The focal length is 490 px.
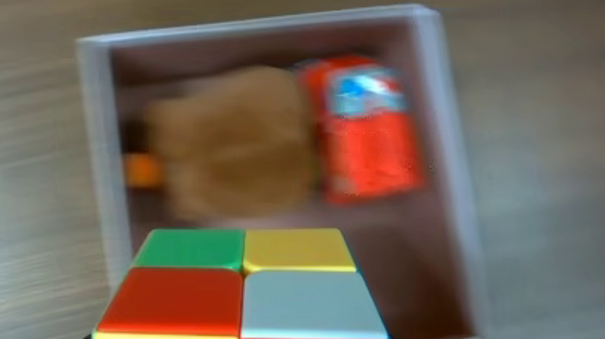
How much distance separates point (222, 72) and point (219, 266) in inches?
9.92

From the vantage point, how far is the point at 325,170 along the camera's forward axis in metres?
0.305

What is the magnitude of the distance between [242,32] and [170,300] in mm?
215

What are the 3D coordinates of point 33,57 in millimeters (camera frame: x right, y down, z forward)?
(-187, -78, 322)

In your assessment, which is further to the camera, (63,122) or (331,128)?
(63,122)

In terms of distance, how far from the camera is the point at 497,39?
40.8cm

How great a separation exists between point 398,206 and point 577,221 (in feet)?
0.498

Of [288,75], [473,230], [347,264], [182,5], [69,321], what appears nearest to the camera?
[347,264]

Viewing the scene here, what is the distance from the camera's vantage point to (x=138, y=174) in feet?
0.929

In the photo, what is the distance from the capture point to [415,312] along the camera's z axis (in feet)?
1.195

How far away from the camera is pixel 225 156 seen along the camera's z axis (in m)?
0.270

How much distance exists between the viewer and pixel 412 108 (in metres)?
0.321

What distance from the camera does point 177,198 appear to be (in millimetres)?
289

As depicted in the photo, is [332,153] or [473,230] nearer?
[332,153]

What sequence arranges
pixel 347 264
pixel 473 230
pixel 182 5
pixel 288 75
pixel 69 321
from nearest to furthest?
pixel 347 264 → pixel 288 75 → pixel 69 321 → pixel 182 5 → pixel 473 230

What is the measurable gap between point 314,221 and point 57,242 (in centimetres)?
17.9

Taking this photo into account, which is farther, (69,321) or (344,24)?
(69,321)

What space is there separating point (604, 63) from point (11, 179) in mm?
467

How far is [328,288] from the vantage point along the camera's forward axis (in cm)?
9.4

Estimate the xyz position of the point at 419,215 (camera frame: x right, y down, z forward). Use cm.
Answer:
(7.7, 3.1, 33.6)

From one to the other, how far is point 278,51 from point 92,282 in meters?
0.197

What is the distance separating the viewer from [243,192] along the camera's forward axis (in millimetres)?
278

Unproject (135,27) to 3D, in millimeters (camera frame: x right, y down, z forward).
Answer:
(-120, -102, 341)
